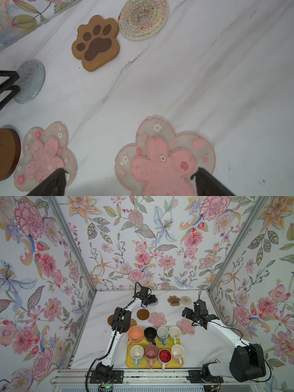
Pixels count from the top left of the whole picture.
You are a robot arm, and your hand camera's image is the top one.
Right or left: which way to slide the gripper toward the brown disc at pixel [0, 154]?
That's left.
how far do the fingers have to go forward to get to the brown disc at pixel [0, 154]
Roughly 0.162 m.
